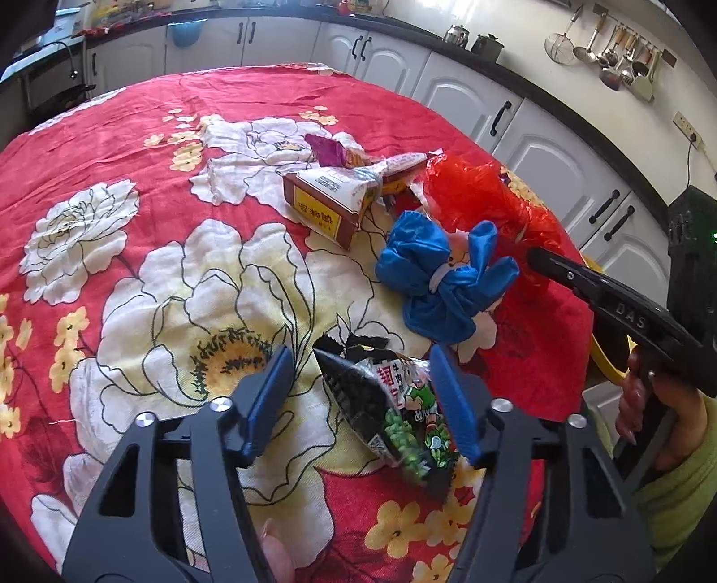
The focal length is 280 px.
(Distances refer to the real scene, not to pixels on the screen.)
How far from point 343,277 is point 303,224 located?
4.6cm

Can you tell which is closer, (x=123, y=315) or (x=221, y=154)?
(x=123, y=315)

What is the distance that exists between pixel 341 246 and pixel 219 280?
7.6 cm

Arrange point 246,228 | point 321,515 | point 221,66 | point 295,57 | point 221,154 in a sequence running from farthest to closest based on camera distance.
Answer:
point 295,57
point 221,66
point 221,154
point 246,228
point 321,515

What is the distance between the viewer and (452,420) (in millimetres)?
81

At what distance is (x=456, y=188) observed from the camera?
0.160m

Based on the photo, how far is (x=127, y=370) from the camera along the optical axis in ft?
0.286

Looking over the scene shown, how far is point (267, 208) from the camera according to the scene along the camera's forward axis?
6.47 inches

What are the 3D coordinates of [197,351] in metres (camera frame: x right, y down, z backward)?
(-0.071, 0.029, -0.104)

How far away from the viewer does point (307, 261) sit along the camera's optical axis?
0.494 ft

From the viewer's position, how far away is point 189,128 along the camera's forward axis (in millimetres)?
202

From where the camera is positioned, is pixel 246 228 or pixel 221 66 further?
pixel 221 66

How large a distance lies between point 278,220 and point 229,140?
0.109 metres

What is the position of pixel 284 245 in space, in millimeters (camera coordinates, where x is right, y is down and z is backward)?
(-42, -23, -151)

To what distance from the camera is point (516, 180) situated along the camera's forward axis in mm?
321

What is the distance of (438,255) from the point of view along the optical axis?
13.2 cm

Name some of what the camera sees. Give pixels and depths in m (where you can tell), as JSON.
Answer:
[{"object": "red flowered tablecloth", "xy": [135, 135]}, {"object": "crumpled blue glove", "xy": [430, 278], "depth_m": 0.138}]

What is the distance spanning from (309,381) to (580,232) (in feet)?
2.641
